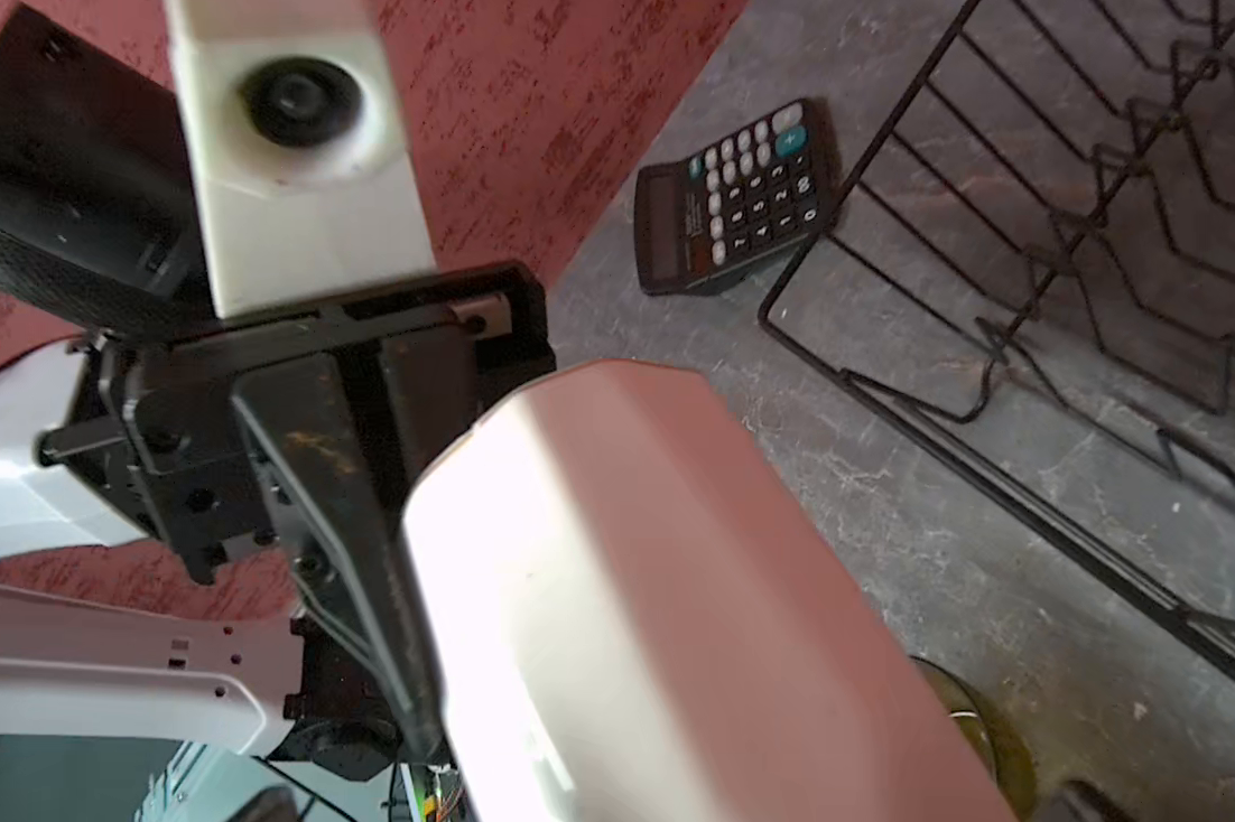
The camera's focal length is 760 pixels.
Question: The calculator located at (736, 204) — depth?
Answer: 0.540 m

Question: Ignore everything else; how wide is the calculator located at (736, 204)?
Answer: 0.154 m

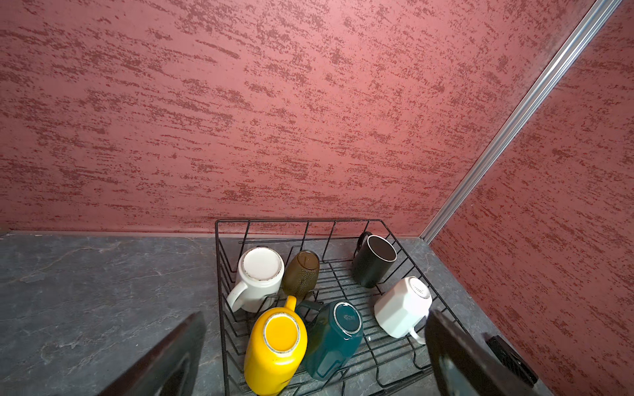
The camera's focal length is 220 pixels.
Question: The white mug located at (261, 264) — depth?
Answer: 0.404 m

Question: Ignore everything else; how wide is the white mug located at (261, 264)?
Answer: 0.077 m

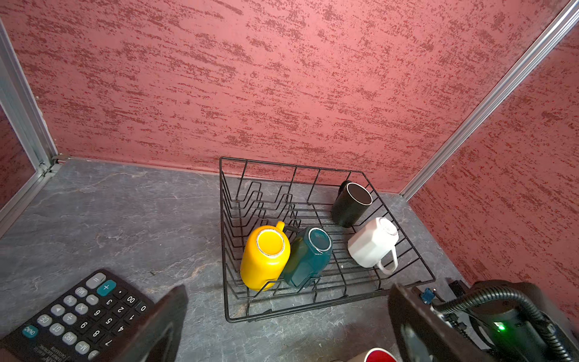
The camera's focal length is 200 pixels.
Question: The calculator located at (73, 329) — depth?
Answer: 0.280 m

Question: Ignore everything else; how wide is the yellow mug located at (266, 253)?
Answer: 0.075 m

